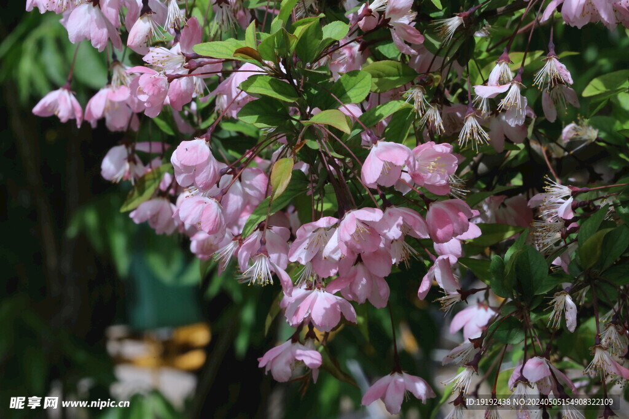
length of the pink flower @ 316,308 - 39 millimetres
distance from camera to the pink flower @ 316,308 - 427 millimetres
